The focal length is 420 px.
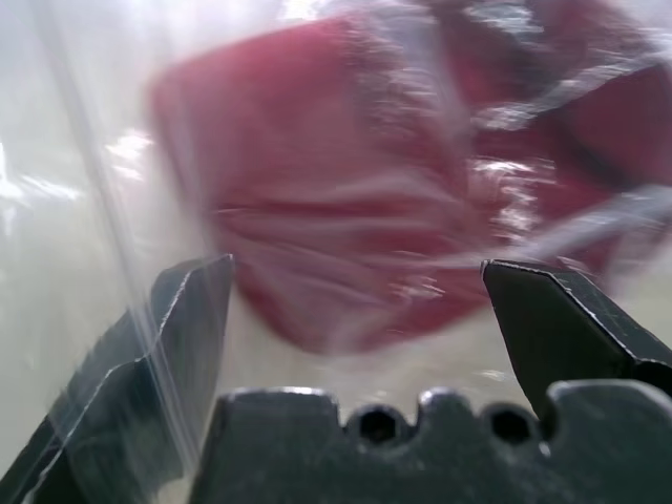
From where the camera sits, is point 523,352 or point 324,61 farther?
point 324,61

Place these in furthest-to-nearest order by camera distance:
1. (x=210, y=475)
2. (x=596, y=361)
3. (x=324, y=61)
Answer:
(x=324, y=61)
(x=596, y=361)
(x=210, y=475)

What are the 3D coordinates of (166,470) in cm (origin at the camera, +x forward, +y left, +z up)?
(6.8, 2.7, -3.6)

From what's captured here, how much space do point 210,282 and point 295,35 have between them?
104mm

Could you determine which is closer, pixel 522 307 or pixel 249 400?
pixel 249 400

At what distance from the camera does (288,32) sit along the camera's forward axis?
0.146 metres

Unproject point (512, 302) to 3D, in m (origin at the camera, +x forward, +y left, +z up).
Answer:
(0.091, -0.040, -0.011)

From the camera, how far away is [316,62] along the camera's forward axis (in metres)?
0.148

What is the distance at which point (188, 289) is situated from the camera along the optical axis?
74 mm

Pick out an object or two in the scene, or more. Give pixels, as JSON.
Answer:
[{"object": "cap", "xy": [347, 219]}]

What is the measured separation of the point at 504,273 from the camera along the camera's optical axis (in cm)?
9.3

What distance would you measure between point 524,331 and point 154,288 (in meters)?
0.075

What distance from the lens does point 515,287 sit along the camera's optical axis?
8.9 cm

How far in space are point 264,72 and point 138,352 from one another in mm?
112

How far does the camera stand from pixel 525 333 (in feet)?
0.284

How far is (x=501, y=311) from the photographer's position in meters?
0.098

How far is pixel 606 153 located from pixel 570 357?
128mm

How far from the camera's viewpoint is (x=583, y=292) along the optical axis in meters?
0.072
